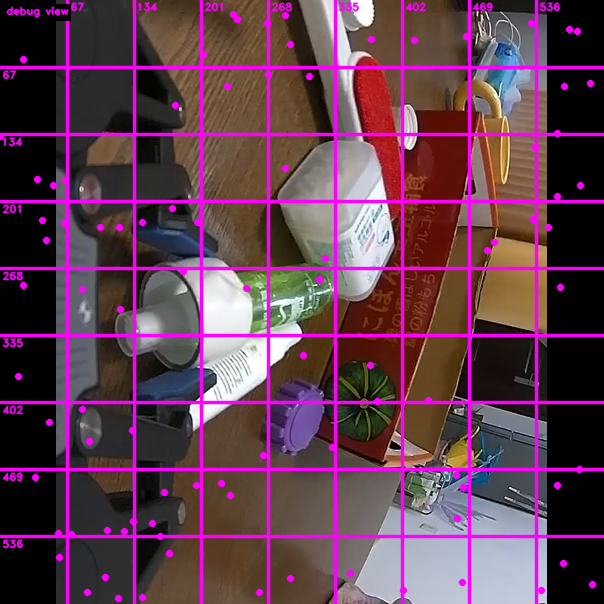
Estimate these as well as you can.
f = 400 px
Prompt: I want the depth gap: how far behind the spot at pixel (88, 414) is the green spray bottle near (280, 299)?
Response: 13.8 cm

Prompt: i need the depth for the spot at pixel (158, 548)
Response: 7.3 cm

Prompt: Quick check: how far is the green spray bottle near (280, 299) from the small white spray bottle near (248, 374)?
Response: 4.0 cm

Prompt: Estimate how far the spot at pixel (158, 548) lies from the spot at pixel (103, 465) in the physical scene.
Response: 10.5 cm

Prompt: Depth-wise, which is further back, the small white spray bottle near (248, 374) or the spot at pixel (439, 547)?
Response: the spot at pixel (439, 547)

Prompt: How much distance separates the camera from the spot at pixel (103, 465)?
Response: 15.7 cm

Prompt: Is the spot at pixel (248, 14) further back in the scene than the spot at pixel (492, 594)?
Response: nope

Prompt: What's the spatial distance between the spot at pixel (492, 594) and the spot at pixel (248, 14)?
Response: 162.5 cm

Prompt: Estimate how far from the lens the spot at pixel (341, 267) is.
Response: 23.2 cm

